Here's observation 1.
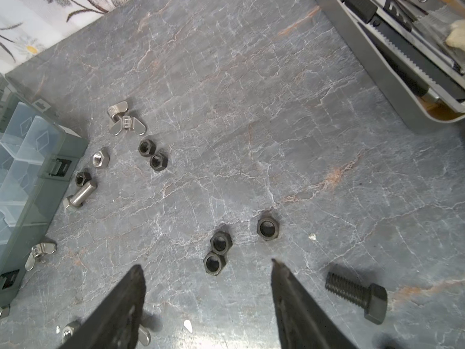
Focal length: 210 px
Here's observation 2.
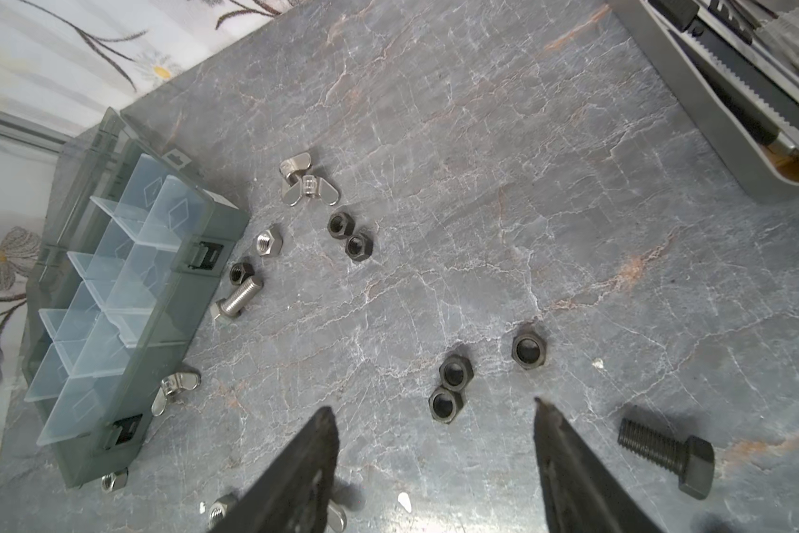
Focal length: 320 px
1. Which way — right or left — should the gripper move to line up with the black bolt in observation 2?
right
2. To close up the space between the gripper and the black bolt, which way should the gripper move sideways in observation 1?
right
